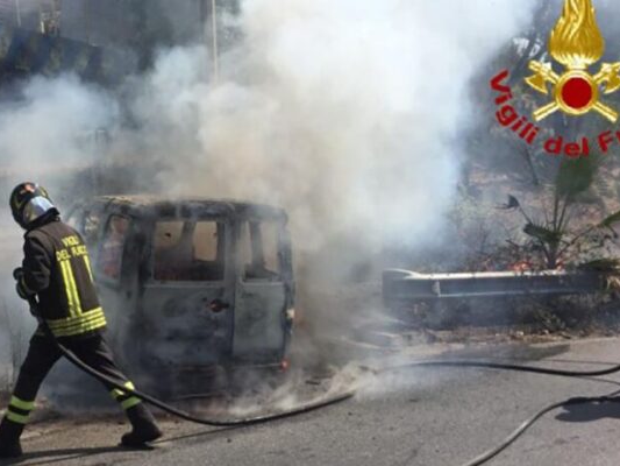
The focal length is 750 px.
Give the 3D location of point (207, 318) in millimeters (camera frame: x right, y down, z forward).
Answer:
(-733, 612, 5388)

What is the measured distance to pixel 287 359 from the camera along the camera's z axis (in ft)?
21.5

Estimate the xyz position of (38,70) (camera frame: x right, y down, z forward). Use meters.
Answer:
(-3.42, -2.05, 9.48)

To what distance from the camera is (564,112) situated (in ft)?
44.7

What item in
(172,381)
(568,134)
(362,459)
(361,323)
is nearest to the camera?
(362,459)

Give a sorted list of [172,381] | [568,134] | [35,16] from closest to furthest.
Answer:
1. [172,381]
2. [35,16]
3. [568,134]

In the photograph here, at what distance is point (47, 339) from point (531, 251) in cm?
642

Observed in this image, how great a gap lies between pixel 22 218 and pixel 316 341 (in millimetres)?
3548

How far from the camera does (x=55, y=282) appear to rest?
4507mm

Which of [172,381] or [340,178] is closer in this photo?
[172,381]

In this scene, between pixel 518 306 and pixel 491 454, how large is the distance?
4012mm

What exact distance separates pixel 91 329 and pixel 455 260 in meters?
5.82

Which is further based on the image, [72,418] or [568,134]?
[568,134]

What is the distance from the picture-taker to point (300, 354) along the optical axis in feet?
22.7

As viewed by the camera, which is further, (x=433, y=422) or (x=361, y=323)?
(x=361, y=323)

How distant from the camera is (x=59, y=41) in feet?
33.3

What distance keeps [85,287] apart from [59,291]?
18 centimetres

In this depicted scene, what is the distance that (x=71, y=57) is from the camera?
389 inches

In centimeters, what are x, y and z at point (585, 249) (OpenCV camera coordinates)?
(333, 20, 914)

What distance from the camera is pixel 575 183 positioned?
8957 millimetres

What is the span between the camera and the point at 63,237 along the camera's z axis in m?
4.63

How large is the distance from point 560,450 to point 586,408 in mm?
950

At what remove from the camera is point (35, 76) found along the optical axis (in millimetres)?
9370
